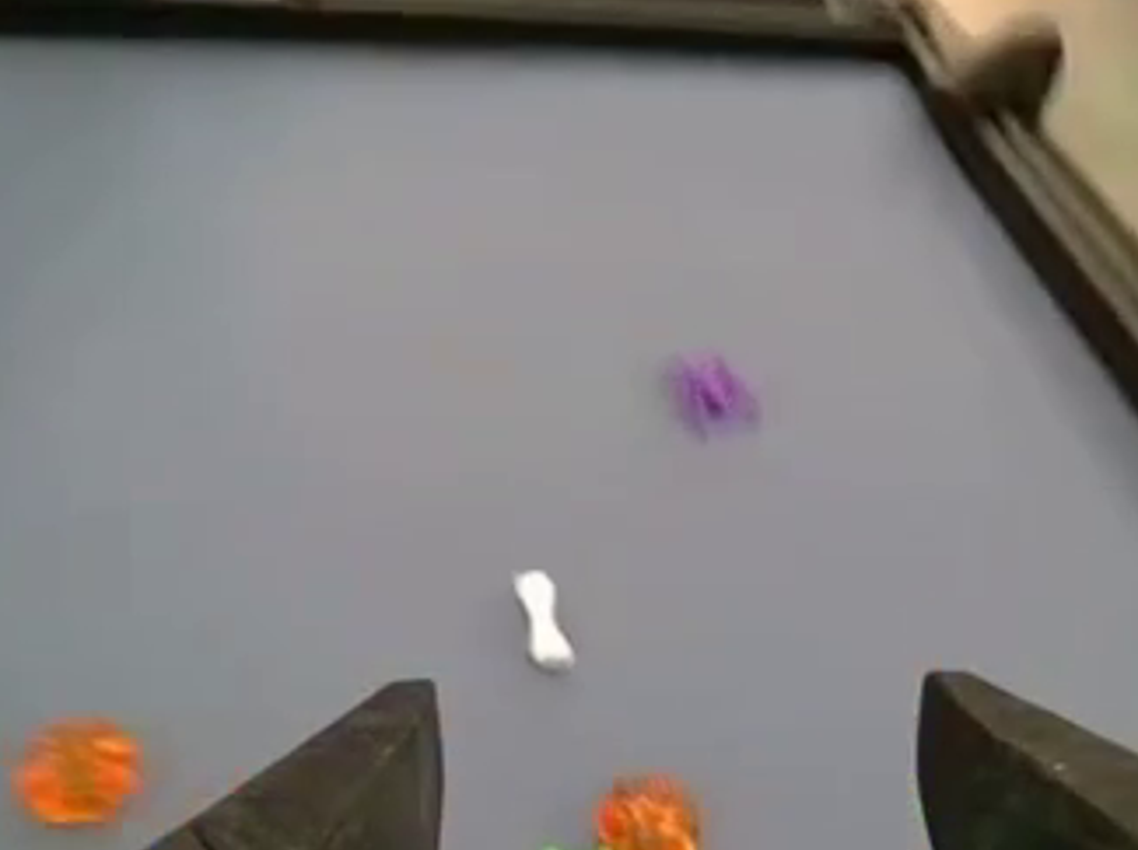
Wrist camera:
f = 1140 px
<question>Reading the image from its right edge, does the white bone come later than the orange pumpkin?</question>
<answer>no</answer>
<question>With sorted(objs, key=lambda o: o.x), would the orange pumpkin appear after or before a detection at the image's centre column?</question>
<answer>before</answer>
